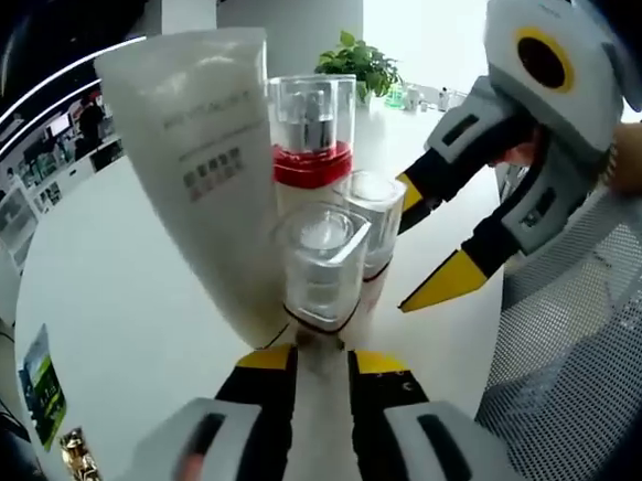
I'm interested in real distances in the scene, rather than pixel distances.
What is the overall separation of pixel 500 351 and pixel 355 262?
0.195m

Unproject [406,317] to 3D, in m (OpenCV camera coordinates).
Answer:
(0.073, 0.065, 0.181)

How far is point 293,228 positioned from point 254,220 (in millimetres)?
18

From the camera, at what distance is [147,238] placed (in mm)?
259

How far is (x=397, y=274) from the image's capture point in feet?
0.710

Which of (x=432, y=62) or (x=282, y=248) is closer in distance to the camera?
(x=282, y=248)

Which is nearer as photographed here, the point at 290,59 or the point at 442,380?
the point at 442,380

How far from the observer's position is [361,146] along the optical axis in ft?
1.606

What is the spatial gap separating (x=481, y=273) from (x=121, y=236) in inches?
16.56

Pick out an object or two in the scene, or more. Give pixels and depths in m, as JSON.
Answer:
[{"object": "white tube", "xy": [199, 156], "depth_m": 0.058}, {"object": "white table", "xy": [128, 311], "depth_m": 0.173}]

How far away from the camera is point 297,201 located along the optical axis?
0.334 ft

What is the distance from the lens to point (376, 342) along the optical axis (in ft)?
0.542

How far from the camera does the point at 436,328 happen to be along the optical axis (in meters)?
0.170

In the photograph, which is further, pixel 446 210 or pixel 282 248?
pixel 446 210

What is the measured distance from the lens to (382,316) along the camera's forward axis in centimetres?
18.3

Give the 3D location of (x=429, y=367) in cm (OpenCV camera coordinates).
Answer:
(8.4, 9.7, 14.5)

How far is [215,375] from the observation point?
0.141 m

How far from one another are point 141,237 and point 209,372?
23.2 centimetres
